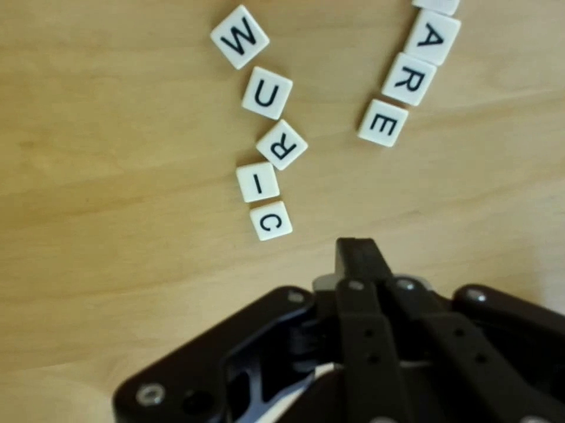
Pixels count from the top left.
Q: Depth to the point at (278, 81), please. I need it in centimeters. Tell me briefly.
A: About 19.1 centimetres.
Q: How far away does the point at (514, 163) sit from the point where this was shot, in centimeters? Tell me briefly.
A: It's 22.0 centimetres away.
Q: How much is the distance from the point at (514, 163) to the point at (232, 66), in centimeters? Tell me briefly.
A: About 14.8 centimetres, straight-line.
